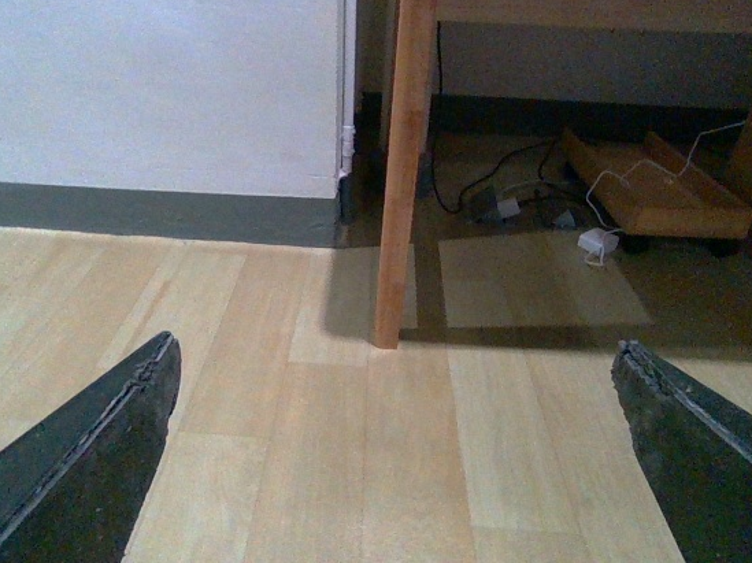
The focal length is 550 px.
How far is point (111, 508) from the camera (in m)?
0.08
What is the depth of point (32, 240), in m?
1.07
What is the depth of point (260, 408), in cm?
73.9
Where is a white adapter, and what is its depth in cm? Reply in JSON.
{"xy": [596, 241], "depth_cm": 109.8}
